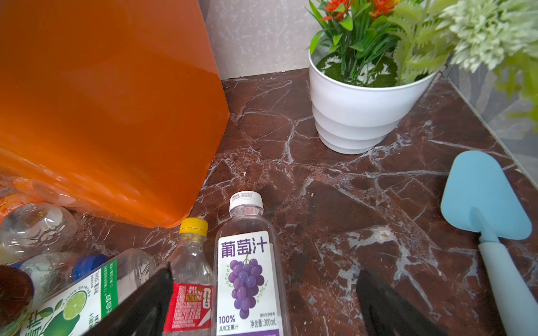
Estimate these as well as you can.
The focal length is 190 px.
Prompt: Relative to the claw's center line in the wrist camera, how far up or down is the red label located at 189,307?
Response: down by 8.2 cm

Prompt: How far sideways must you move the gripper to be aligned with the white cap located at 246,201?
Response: left by 1.5 cm

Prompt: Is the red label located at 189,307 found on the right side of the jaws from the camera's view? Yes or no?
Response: no

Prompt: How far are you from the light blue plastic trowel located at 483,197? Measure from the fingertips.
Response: approximately 26.9 cm

